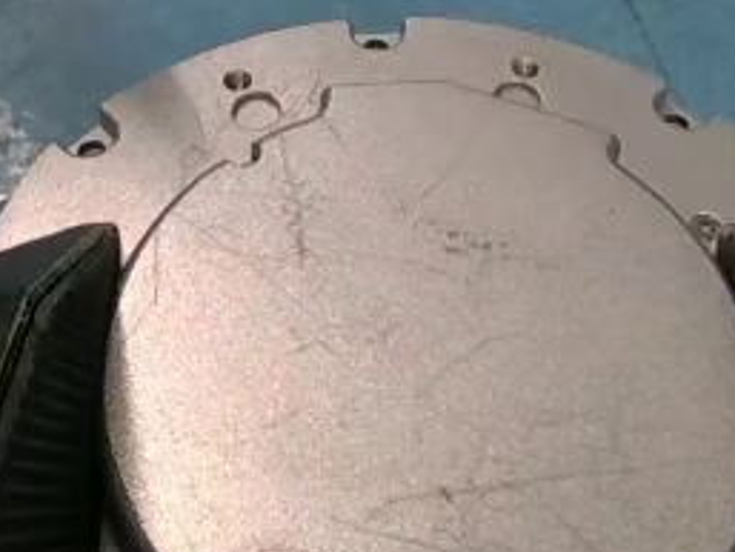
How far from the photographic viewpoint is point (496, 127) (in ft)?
0.359

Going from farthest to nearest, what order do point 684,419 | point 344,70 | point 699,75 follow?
point 699,75 → point 344,70 → point 684,419

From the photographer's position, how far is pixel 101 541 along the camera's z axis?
91 millimetres

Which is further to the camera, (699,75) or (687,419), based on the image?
(699,75)

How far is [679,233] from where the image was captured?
0.340ft

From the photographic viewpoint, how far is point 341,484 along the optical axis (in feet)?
0.289

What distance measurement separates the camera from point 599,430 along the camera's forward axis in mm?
92

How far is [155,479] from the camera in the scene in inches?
3.45

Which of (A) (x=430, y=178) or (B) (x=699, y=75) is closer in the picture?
(A) (x=430, y=178)

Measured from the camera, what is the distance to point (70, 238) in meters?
0.099

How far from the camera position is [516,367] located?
0.095 metres

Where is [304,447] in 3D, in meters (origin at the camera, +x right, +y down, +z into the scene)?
(-0.005, 0.013, 0.090)

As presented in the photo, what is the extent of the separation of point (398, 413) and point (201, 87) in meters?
0.046

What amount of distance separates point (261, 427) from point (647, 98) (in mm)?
57

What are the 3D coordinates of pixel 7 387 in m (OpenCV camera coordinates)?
(-0.024, 0.008, 0.077)

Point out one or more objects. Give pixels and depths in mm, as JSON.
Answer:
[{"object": "lid", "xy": [438, 367], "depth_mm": 94}]

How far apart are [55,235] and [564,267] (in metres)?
0.045
